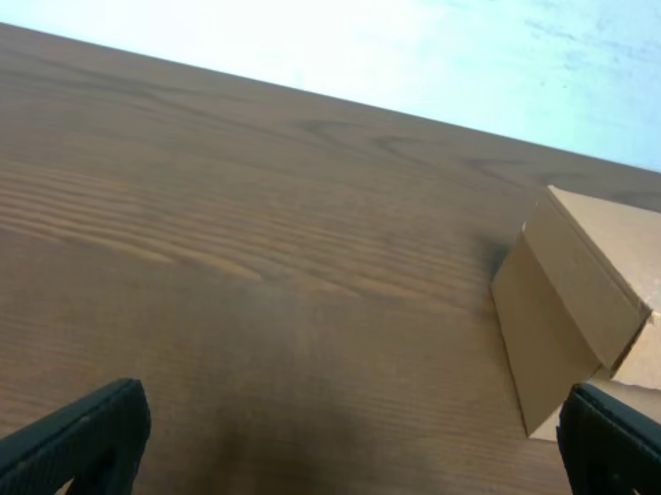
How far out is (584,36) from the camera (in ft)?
1.72

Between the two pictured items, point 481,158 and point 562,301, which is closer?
point 562,301

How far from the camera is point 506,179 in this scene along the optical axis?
51.3cm

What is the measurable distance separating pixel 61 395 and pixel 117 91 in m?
0.36

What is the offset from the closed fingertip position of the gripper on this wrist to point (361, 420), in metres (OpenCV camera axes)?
(0.014, 0.065, 0.160)

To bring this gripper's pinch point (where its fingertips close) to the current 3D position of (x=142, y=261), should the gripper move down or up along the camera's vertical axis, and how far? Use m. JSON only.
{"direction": "up", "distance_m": 0.024}

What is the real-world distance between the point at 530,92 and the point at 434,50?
0.14m

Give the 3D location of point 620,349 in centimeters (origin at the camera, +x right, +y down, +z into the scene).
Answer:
(13.3, 4.7, 19.7)

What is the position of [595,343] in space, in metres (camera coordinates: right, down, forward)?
(0.132, 0.048, 0.214)

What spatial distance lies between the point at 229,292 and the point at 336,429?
4.61 inches

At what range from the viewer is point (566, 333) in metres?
0.24

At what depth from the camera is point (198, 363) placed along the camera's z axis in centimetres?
26.3

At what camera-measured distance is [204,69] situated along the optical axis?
22.61 inches

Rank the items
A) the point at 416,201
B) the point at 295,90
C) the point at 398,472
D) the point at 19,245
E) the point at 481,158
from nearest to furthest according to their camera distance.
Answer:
the point at 398,472, the point at 19,245, the point at 416,201, the point at 481,158, the point at 295,90

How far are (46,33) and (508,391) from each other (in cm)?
64.4

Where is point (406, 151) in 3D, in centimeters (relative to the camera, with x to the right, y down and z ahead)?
(8.9, -11.1, 51.3)

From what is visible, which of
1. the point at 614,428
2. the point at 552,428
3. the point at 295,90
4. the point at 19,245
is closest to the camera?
the point at 614,428

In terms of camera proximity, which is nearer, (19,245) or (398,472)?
(398,472)

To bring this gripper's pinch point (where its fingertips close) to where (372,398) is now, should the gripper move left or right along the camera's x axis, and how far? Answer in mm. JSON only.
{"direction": "right", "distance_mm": 21}

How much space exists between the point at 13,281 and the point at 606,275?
1.113 feet

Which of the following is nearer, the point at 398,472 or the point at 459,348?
the point at 398,472

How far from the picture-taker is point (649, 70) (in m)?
0.54

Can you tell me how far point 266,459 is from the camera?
0.23m

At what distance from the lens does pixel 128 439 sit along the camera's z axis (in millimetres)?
94

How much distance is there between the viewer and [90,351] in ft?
0.84

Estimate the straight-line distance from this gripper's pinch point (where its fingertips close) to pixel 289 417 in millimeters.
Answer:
166

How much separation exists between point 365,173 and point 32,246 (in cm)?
28.9
